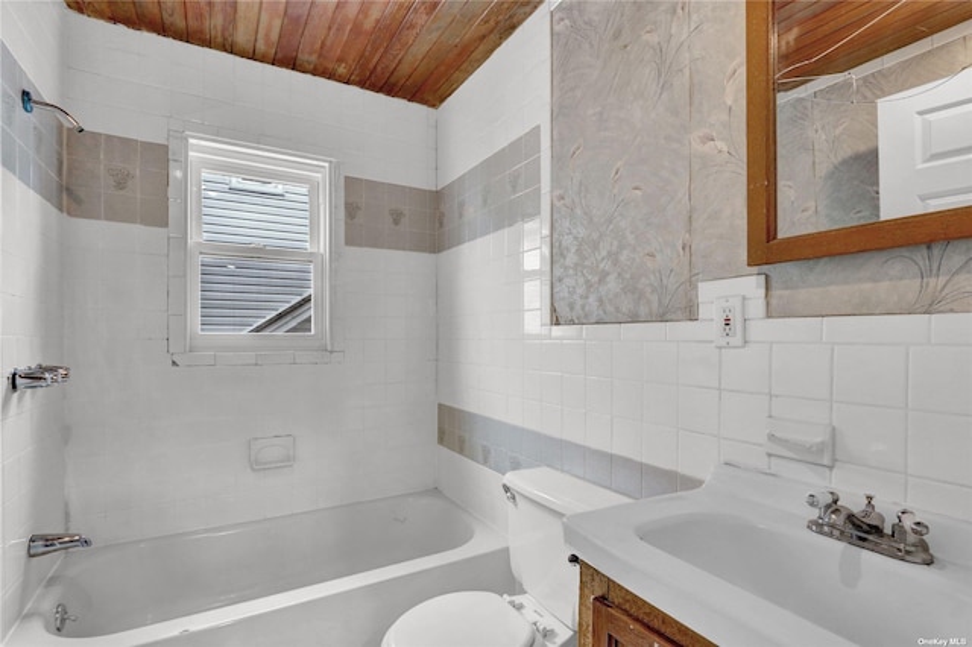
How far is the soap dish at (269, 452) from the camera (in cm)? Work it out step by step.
Edge pixels: (248, 452), (295, 452)
Real size ≈ 21.4 cm
Size in pixels = 295 - 248 = 47 px
Focal length ≈ 490 px
Depth = focal length × real size / size in pixels = 490 × 21.4 / 47 = 223.1 cm
